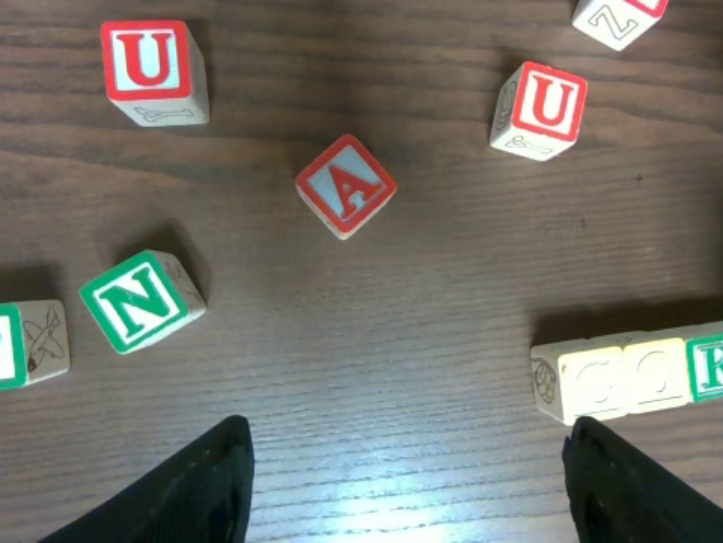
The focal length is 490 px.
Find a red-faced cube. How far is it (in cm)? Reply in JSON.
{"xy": [347, 186], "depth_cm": 19.2}
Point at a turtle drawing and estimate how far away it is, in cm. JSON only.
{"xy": [45, 346], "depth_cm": 18.5}
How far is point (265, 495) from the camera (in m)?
0.213
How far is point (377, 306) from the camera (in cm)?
22.3
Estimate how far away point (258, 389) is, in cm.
21.4
